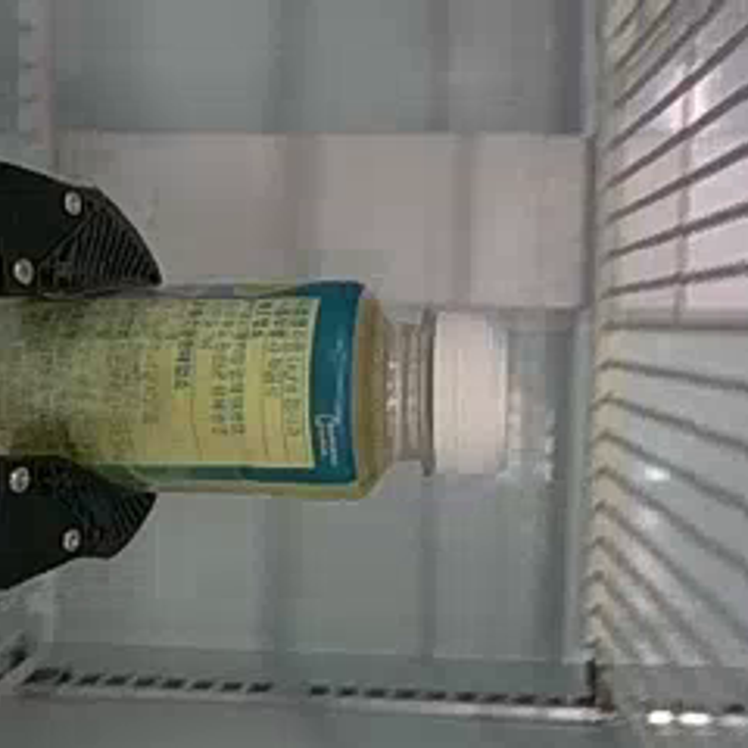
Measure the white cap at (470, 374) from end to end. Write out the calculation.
True span ≈ 3.7 cm
Endpoints: (470, 313), (470, 472)
Span in pixels = 472 - 313 = 159 px
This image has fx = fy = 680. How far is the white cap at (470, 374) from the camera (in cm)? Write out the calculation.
Distance = focal length · true span / span in pixels = 680 · 3.7 / 159 = 15.8 cm
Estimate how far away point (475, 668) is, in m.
0.354
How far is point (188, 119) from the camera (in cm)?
34.6
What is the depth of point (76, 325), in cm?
15.8
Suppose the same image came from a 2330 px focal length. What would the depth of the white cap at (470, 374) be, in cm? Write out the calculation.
Distance = focal length · true span / span in pixels = 2330 · 3.7 / 159 = 54.2 cm
